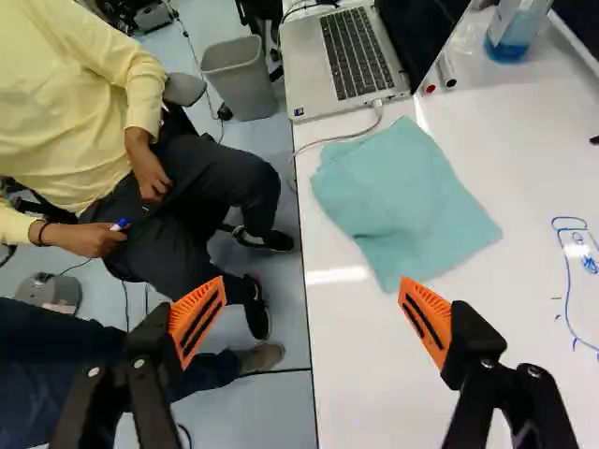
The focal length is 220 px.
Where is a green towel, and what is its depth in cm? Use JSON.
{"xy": [403, 200], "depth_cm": 30.5}
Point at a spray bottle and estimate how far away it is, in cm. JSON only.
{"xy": [515, 29], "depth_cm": 34.7}
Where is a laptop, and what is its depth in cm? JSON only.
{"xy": [350, 51], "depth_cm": 45.1}
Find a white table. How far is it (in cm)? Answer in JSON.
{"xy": [374, 393], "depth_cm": 25.7}
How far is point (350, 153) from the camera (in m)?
0.363
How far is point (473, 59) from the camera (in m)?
0.408
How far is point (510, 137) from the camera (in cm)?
34.0
